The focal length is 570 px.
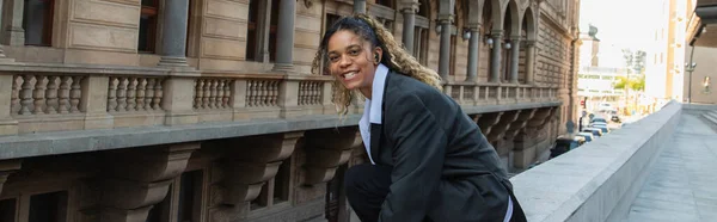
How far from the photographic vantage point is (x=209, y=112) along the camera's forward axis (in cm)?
965

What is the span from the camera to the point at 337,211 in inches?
628

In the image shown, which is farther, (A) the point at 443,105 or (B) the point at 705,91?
(B) the point at 705,91

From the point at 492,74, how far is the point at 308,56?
12.6 m

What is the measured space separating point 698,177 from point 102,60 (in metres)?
9.28

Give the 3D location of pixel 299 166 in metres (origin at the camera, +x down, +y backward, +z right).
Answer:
(1.39, -14.27, -1.48)

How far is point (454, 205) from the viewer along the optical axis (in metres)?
2.26

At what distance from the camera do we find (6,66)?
6.57 m

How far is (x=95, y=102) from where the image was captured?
775 cm

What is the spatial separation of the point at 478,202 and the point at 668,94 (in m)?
68.6

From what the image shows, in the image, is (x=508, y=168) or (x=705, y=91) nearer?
(x=508, y=168)

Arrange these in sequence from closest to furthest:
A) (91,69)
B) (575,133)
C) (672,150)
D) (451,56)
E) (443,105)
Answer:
(443,105), (91,69), (672,150), (451,56), (575,133)

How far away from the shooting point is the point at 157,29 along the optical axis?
1093 cm

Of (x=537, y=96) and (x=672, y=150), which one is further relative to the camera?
(x=537, y=96)

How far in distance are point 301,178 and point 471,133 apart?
12.3m

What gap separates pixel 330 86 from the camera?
1300cm

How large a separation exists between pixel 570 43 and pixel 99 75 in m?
46.0

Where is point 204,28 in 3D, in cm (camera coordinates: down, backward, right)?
(-168, -1155, -312)

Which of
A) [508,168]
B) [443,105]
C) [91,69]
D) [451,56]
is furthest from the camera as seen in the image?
[508,168]

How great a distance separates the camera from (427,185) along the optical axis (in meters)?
2.17

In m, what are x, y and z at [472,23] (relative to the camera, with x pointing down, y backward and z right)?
(-3.43, -22.20, 4.45)

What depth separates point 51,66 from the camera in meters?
7.00

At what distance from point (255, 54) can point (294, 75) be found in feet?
7.04
